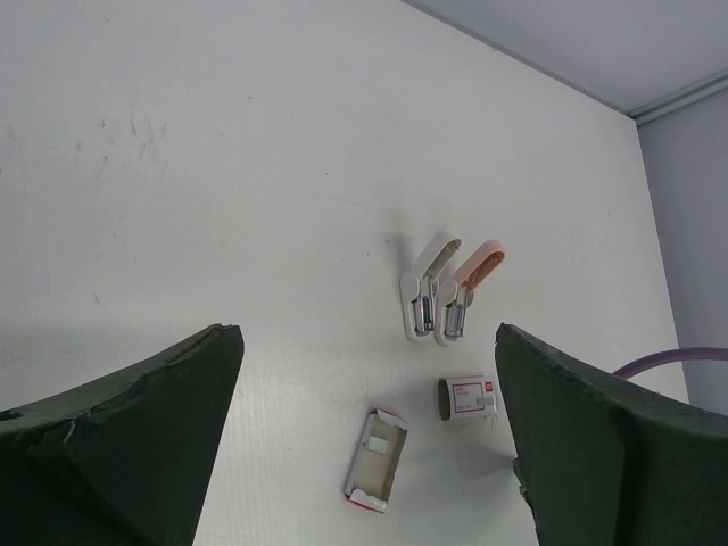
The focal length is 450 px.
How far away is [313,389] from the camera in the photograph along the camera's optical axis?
0.358 m

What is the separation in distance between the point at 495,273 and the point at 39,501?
49.2 centimetres

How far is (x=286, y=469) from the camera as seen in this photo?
0.334 m

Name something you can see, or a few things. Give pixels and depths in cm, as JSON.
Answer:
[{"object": "tray", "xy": [375, 457], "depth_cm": 37.5}, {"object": "box sleeve", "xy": [468, 397], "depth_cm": 43.3}]

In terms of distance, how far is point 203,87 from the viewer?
0.352 m

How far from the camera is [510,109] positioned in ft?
1.940

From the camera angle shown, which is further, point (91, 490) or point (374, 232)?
point (374, 232)

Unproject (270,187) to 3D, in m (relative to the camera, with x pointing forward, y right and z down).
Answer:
(0.370, -0.078, -0.075)

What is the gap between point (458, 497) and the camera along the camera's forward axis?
0.422 m

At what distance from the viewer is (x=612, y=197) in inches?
28.14

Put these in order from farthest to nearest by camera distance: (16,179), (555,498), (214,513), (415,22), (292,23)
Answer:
(415,22) > (292,23) > (214,513) > (16,179) > (555,498)

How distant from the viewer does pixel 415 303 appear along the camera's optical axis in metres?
0.422

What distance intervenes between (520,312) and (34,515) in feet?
1.693

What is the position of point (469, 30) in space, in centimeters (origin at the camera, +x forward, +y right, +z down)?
(57.8, 13.7, -32.3)

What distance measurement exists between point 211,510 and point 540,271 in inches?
17.79

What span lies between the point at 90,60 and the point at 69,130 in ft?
0.184

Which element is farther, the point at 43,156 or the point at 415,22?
the point at 415,22

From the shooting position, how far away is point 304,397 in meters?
0.353
